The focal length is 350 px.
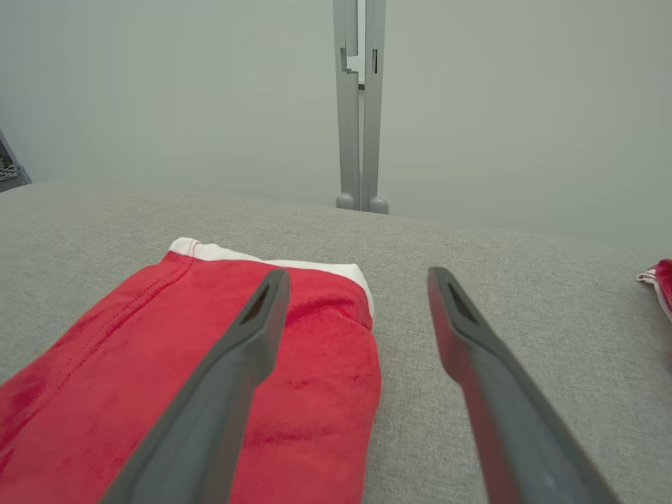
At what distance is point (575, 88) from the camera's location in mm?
490

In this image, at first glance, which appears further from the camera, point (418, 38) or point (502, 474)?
point (418, 38)

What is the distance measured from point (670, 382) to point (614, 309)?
65 millimetres

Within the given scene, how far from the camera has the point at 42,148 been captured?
91.3 cm

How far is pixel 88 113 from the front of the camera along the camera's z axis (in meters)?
0.80

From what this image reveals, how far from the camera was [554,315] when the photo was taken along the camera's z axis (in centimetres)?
25.2

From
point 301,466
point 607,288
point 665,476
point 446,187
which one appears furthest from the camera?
point 446,187

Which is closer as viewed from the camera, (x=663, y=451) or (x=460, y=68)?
(x=663, y=451)

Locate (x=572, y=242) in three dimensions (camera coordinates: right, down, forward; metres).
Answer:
(0.243, -0.010, 0.345)

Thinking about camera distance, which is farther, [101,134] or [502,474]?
[101,134]

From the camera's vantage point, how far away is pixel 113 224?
0.38 metres

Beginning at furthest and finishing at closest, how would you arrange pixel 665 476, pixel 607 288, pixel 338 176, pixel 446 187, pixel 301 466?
pixel 338 176 → pixel 446 187 → pixel 607 288 → pixel 665 476 → pixel 301 466

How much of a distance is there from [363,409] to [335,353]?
0.03 metres

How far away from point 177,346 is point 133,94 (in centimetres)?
77.2

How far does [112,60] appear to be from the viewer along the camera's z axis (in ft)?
2.31

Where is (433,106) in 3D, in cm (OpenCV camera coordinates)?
(16.2, -24.3, 56.9)

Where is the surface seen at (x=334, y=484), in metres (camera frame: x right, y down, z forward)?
(-0.001, 0.094, 0.138)

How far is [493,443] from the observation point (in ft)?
0.21

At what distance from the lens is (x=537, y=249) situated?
13.00 inches

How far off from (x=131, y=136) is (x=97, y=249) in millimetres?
589

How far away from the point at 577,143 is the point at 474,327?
1.956 feet

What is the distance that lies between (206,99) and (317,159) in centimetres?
25.4

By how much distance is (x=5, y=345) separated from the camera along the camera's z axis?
244 mm
